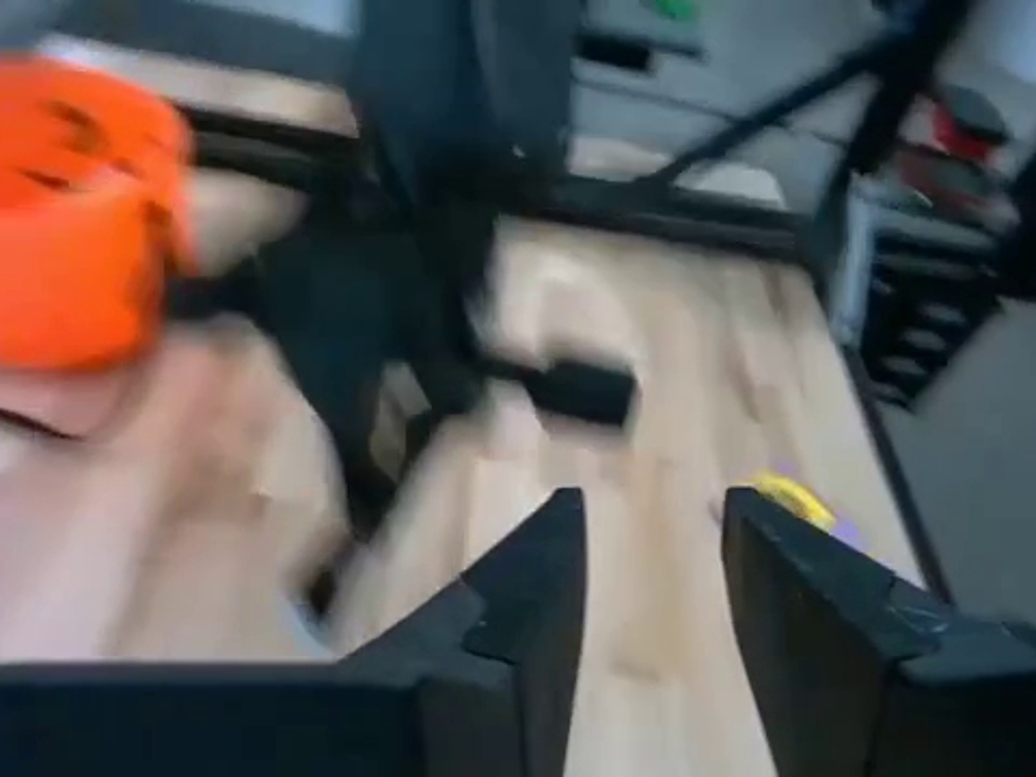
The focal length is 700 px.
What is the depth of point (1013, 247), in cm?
74.1
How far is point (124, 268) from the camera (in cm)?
40.9
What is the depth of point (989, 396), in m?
2.05
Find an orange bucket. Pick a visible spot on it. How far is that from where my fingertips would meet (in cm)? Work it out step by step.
Where the fingertips would meet: pixel (658, 518), depth ≈ 11.0 cm
Orange bucket: pixel (42, 147), depth ≈ 47.1 cm
Ahead = object depth - fingertip depth = 47.1 - 11.0 = 36.1 cm
Right of the fingertips ≈ -38.6 cm
Down from the fingertips ≈ -18.8 cm
Distance = √(ahead² + right² + down²) = √(36.1² + (-38.6)² + (-18.8)²) = 56.1 cm
